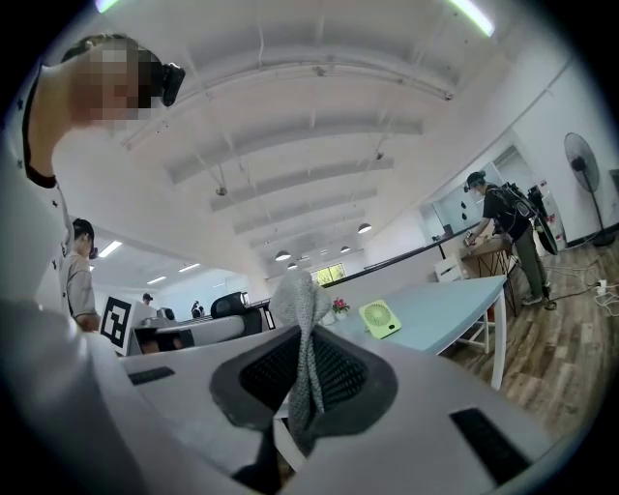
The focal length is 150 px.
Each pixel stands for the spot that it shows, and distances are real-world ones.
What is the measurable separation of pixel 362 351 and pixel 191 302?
6.142m

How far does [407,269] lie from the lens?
1.175 meters

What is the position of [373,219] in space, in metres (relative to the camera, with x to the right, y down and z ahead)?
(2.798, -1.377, 6.010)

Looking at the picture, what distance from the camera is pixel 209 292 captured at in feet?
14.633

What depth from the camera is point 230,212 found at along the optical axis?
367.2 cm

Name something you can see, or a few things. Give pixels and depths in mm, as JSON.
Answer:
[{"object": "grey cloth", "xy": [306, 314], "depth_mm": 101}]

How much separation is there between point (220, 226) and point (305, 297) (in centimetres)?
454.4

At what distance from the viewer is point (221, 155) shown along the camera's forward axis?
6.789 feet

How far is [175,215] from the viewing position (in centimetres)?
218.2

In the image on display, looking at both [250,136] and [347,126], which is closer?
[250,136]

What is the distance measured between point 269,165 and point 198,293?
4802 mm

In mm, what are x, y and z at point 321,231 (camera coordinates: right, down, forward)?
(528, -896, 6532)

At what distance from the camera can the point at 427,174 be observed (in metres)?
3.032

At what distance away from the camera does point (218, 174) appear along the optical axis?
7.845ft

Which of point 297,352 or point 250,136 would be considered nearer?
point 297,352

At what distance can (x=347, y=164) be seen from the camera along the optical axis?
3.632m

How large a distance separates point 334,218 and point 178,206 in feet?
17.213

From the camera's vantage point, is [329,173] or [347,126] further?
[329,173]
